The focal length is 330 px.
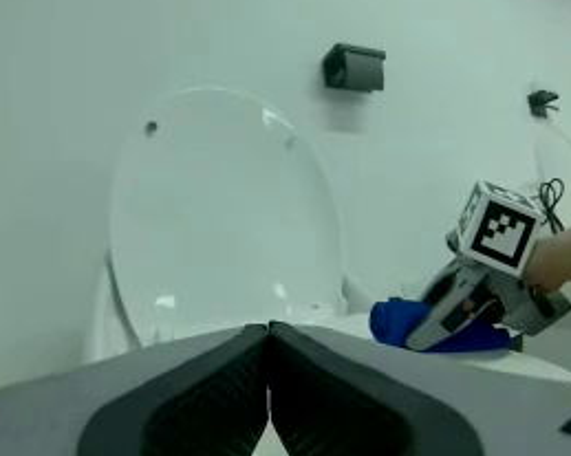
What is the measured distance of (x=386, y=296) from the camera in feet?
3.245

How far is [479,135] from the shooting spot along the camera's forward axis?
1.152m

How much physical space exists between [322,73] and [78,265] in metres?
0.860

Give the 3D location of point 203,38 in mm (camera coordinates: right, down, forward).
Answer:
(-225, -528, 811)

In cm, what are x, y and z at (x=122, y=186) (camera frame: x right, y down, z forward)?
(-22.2, -5.2, 41.9)

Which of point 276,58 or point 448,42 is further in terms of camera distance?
point 448,42

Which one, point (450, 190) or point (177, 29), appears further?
point (450, 190)

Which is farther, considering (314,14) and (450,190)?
(450,190)

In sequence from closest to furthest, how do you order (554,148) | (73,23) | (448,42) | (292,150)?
(292,150) < (73,23) < (554,148) < (448,42)

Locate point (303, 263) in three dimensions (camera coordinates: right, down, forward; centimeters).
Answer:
(2.9, 5.8, 55.2)

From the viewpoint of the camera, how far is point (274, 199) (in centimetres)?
55.9

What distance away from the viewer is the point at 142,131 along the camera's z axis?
45.6 centimetres

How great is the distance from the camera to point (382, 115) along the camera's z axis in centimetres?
100.0

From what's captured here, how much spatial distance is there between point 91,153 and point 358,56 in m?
0.772

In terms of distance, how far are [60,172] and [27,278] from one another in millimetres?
270

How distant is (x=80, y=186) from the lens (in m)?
0.710

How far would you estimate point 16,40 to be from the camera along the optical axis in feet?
2.071

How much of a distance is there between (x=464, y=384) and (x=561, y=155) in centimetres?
118.8

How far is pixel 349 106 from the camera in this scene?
959mm

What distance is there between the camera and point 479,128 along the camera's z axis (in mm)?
1155

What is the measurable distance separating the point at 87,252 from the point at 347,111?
81.6 cm

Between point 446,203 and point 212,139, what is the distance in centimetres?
86.7

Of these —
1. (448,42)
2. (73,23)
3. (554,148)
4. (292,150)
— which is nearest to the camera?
(292,150)
